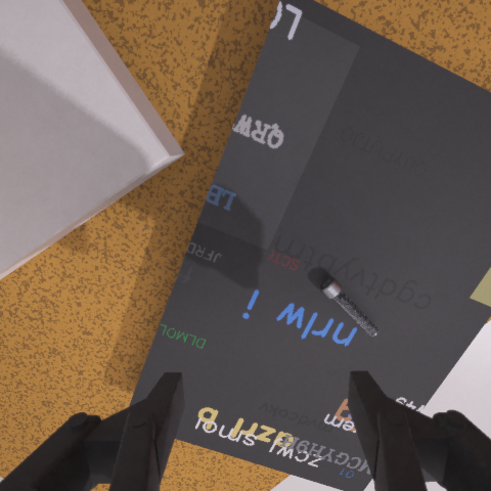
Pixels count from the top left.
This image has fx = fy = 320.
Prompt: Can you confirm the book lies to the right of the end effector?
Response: Yes.

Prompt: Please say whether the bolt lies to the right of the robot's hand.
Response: Yes.

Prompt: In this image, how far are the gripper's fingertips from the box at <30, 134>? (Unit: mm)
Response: 117 millimeters.

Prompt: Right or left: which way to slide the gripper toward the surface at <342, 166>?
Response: Right.

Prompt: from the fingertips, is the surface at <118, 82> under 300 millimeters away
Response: Yes.

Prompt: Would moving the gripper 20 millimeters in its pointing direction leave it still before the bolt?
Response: Yes.

